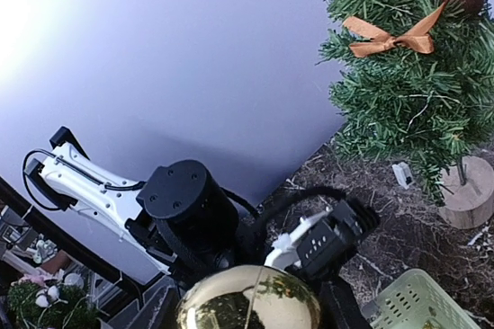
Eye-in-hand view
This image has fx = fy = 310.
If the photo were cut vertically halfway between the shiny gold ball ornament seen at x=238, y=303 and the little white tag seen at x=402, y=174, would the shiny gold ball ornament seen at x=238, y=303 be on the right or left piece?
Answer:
Left.
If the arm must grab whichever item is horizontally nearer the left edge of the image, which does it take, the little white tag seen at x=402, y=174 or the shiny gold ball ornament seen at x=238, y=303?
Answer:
The shiny gold ball ornament.
